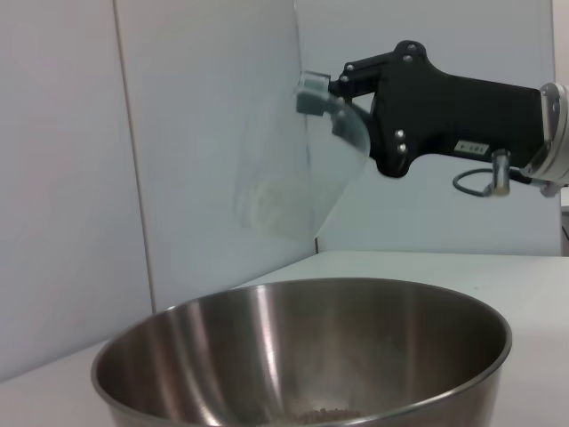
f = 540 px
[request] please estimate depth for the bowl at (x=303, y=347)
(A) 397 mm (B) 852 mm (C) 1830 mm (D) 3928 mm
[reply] A
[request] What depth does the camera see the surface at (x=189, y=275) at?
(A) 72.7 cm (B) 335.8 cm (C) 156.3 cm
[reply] A
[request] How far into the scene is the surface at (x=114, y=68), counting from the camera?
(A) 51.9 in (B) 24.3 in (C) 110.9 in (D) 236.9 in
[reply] B
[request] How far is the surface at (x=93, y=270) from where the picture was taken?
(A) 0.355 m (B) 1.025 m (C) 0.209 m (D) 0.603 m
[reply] D
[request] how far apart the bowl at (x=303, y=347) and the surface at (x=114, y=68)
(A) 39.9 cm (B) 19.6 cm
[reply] A
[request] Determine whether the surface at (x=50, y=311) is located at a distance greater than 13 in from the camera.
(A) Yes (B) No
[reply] A
